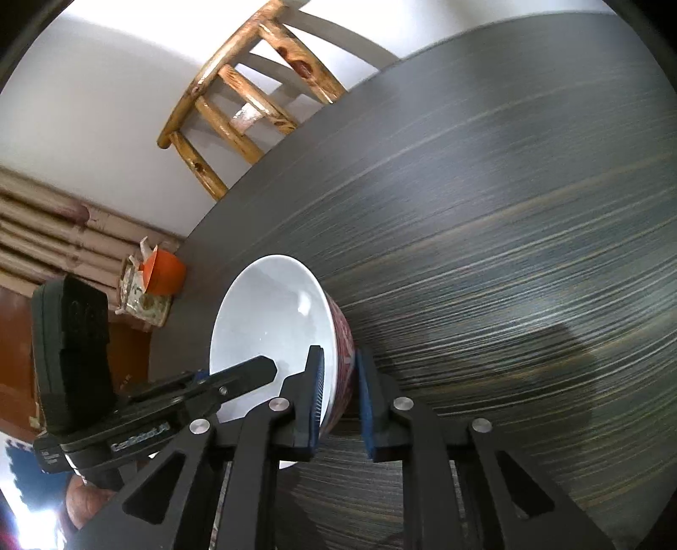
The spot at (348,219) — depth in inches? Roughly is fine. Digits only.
7

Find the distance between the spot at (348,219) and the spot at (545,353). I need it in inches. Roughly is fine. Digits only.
6

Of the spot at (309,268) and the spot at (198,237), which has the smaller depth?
spot at (309,268)

